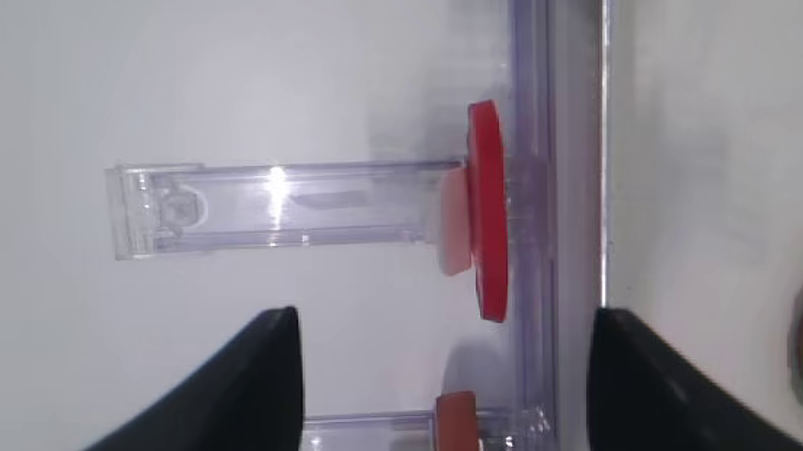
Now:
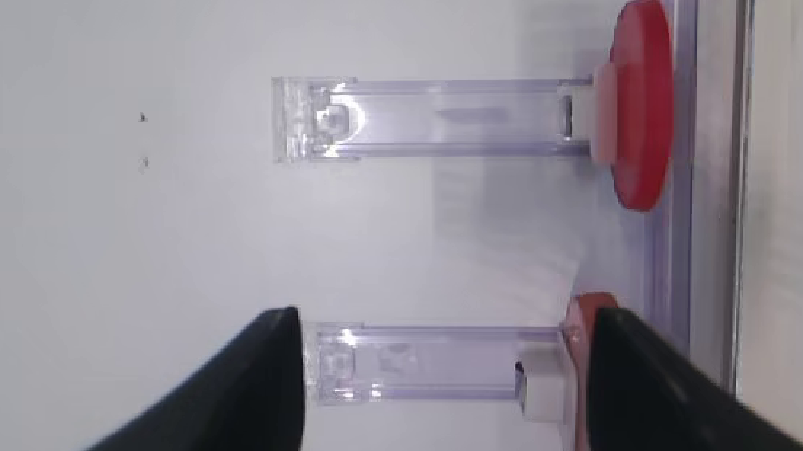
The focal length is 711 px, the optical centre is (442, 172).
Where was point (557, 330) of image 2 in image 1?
[430, 417]
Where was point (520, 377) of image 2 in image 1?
out of view
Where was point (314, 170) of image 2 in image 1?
[162, 264]
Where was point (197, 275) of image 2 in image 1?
[41, 380]
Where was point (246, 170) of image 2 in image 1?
[86, 268]
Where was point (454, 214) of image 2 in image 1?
[317, 303]
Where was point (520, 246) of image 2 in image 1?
[388, 332]
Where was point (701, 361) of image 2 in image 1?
[576, 436]
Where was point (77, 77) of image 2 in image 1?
out of view
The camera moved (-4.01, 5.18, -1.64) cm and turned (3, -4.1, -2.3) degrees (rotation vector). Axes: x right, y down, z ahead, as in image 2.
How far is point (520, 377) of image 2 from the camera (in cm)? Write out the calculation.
In image 1: out of view, so can't triangulate
Depth by eye ≈ 30.2 cm
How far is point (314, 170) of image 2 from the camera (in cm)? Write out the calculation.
In image 1: (162, 264)
Lens distortion: small
Corrected for the turn = (162, 264) rotated by (-3, 4.1, 2.3) degrees = (213, 289)
Parallax in y = 289 − 170 = 119 px
Pixels from centre = 289 − 172 = 117 px
Depth = (focal length × move down − pixels from centre × move ahead) / parallax = (711 × 5.18 − 117 × (-1.64)) / 119 = (3682.98 − (-191.88)) / 119 = 3874.86 / 119 = 32.6 cm
